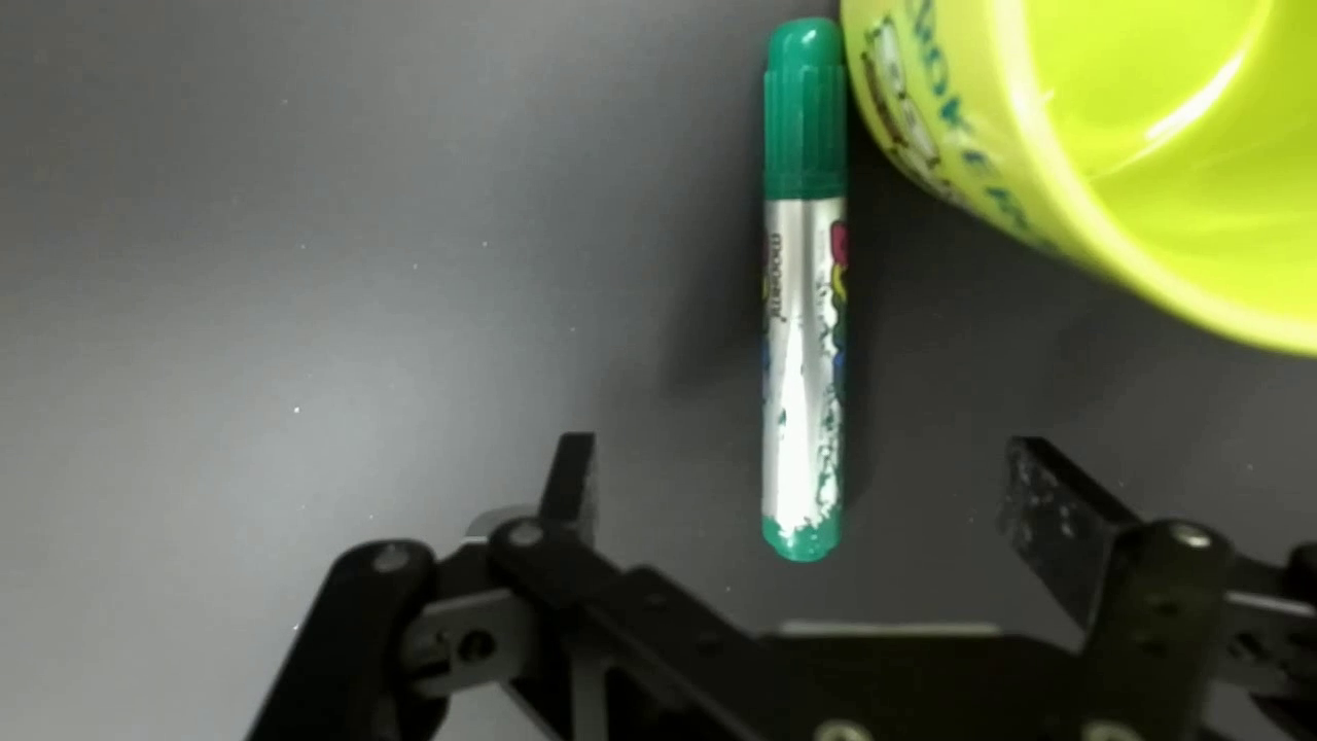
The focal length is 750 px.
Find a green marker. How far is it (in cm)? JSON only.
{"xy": [802, 309], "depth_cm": 16.0}
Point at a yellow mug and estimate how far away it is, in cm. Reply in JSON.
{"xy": [947, 134], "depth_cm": 9.6}
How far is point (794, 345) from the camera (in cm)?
16.3
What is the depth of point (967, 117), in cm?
8.5
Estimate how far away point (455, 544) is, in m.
0.210
